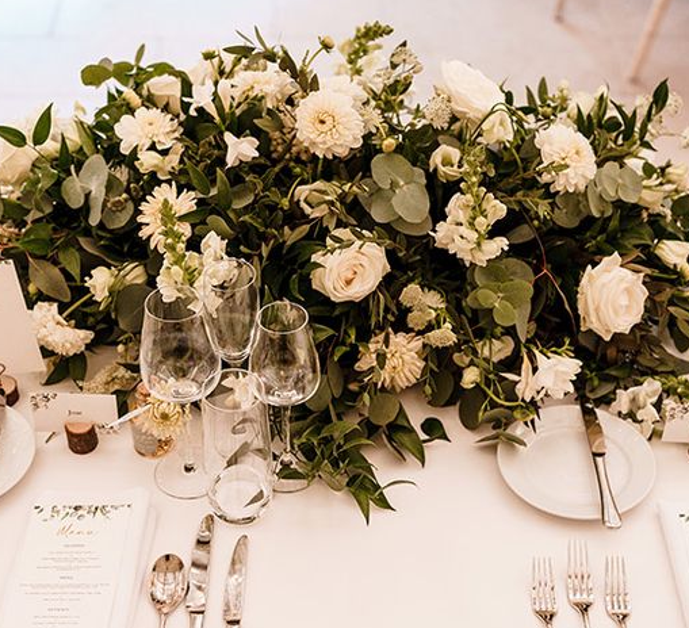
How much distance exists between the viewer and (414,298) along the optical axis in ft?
4.79

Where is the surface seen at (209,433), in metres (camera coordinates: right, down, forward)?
(-0.16, 0.14, 1.35)

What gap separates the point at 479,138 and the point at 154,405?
1.83ft

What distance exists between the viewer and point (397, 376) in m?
1.44

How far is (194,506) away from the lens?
1428 millimetres

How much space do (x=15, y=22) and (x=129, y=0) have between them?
41cm

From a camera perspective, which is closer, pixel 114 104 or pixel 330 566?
pixel 330 566

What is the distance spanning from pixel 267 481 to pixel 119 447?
22 cm

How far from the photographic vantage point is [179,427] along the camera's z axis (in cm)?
143

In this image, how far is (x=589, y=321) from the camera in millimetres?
1478

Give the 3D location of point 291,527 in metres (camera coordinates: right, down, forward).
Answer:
(-0.07, 0.27, 1.40)

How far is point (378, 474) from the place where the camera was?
1473 mm

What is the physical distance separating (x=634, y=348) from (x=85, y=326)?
0.77 metres

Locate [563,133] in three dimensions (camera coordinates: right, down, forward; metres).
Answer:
(0.29, -0.24, 1.47)

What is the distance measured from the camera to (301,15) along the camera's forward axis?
403 cm

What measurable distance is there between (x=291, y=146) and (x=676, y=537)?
722 millimetres

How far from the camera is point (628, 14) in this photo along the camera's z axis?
161 inches

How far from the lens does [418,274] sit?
1.50m

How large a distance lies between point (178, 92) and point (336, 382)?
0.47 meters
